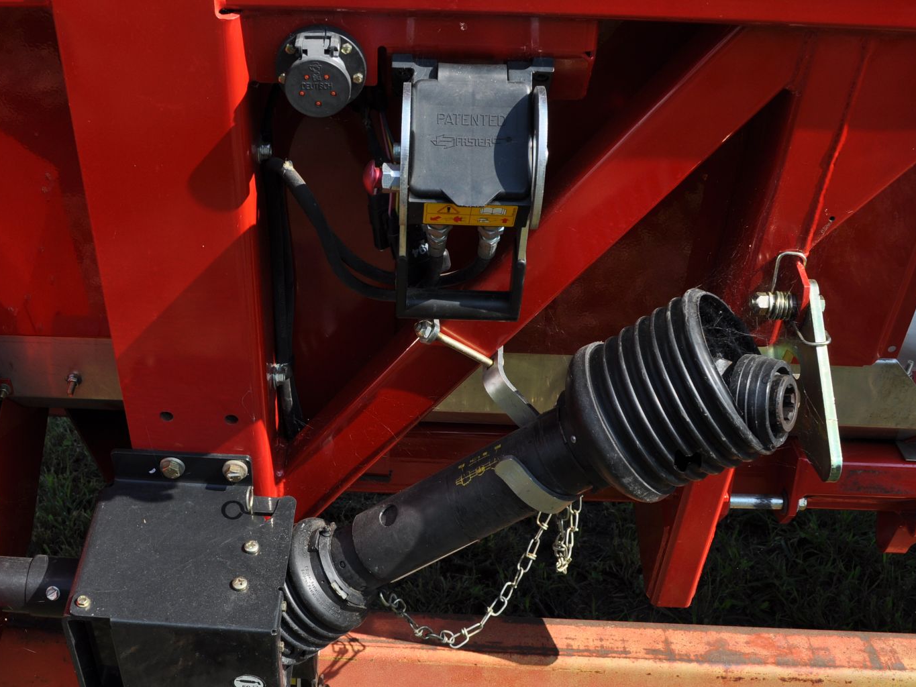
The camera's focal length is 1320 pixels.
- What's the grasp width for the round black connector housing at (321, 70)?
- 0.08 m
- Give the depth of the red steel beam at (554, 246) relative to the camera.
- 1.29 m
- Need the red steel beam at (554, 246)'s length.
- 0.66 m
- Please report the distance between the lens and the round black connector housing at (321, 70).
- 1.15 m
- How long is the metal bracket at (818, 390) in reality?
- 0.23 m
